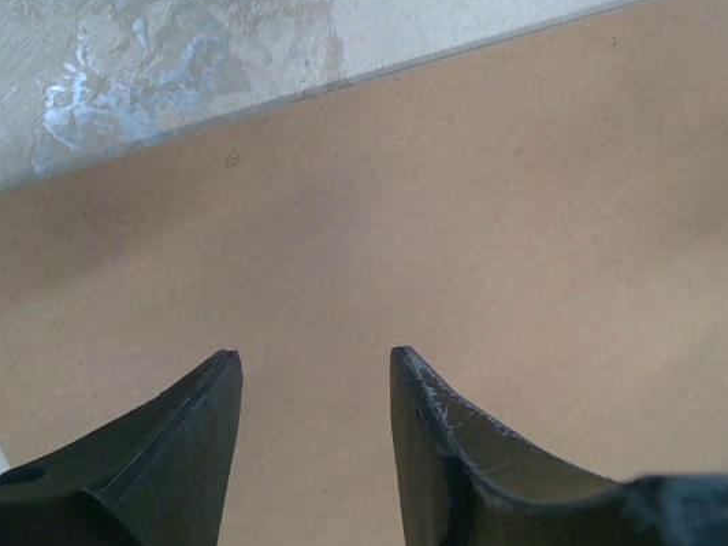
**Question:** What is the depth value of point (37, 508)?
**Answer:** 0.047 meters

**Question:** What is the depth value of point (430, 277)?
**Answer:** 0.259 meters

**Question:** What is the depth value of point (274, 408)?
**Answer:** 0.246 meters

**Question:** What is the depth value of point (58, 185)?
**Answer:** 0.194 meters

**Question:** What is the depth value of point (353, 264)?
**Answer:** 0.244 meters

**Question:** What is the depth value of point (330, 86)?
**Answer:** 0.224 meters

